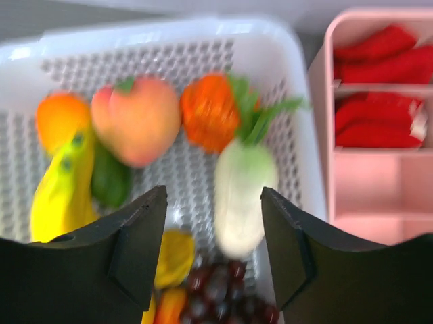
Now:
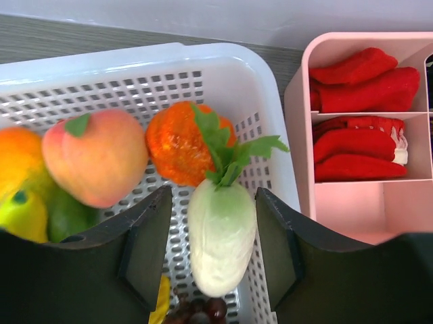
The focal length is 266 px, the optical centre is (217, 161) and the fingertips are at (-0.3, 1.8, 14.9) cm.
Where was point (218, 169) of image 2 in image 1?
[246, 127]
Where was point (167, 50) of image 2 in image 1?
[202, 24]
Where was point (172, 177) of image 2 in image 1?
[201, 143]
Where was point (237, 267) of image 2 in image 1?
[258, 226]
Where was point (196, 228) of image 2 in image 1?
[223, 186]
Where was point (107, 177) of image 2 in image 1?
[146, 136]
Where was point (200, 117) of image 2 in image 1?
[232, 81]
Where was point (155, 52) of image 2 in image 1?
[192, 23]
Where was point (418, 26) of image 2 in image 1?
out of view
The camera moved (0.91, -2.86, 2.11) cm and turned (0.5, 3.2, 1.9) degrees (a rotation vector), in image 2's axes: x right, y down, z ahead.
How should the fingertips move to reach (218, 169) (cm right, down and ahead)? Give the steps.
Match in image 1: (246, 127)
Lens distortion: small
Without the rotation = (246, 127) rotated by (-0.5, -3.2, -1.9) degrees = (230, 129)
Shift in y = 129 - 169 = -40 px
Pixels from centre = 129 - 161 = -32 px
Depth = (focal length · move down - pixels from centre · move ahead) / shift = (266 · (-2.86) - (-32) · 2.11) / (-40) = (-760.76 - (-67.52)) / (-40) = -693.24 / (-40) = 17.3 cm
Right of the camera = (x - centre x) · depth / focal length = (218 - 217) · 17.3 / 266 = 0.1 cm
Down from the camera = (y - centre y) · depth / focal length = (169 - 161) · 17.3 / 266 = 0.5 cm
From the fingertips = (right, down, depth) - fingertips = (0.1, 0.5, 17.3) - (-0.3, 1.8, 14.9) = (0.4, -1.3, 2.4) cm
Between the fingers? no
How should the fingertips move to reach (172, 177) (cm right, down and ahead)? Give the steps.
Match in image 1: (201, 143)
Lens distortion: small
Without the rotation = (201, 143) rotated by (-0.5, -3.2, -1.9) degrees = (185, 146)
Shift in y = 146 - 177 = -31 px
Pixels from centre = 146 - 161 = -15 px
Depth = (focal length · move down - pixels from centre · move ahead) / shift = (266 · (-2.86) - (-15) · 2.11) / (-31) = (-760.76 - (-31.65)) / (-31) = -729.11 / (-31) = 23.5 cm
Right of the camera = (x - centre x) · depth / focal length = (172 - 217) · 23.5 / 266 = -4.0 cm
Down from the camera = (y - centre y) · depth / focal length = (177 - 161) · 23.5 / 266 = 1.4 cm
From the fingertips = (right, down, depth) - fingertips = (-4.0, 1.4, 23.5) - (-0.3, 1.8, 14.9) = (-3.7, -0.4, 8.6) cm
Between the fingers? no
